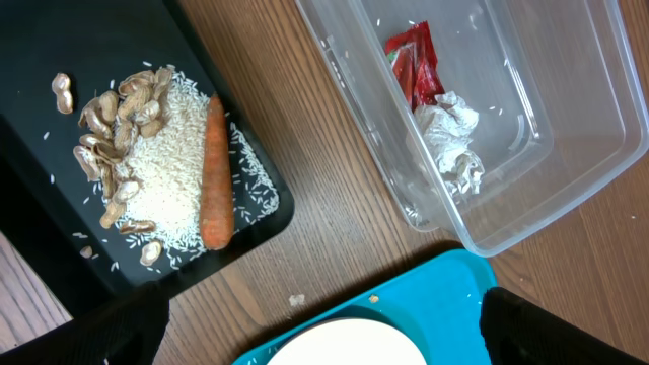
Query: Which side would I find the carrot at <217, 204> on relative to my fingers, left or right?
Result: left
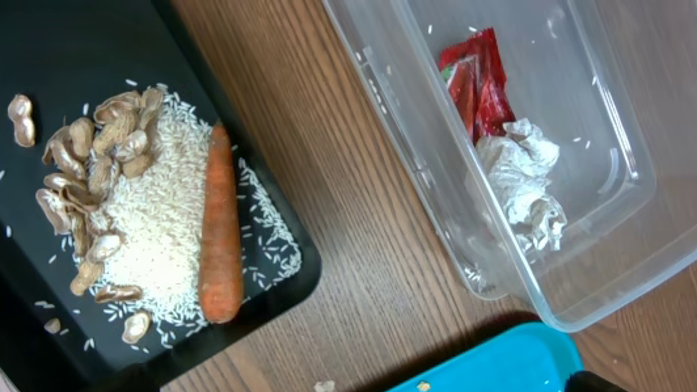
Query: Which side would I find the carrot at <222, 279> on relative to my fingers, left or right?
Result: left
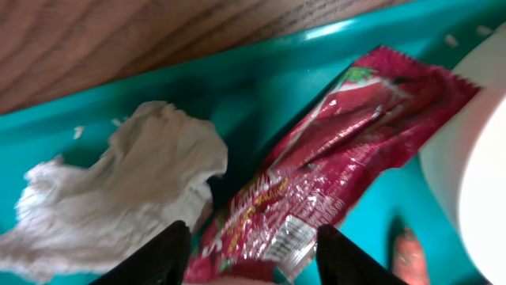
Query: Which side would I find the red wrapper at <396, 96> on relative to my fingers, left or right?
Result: right
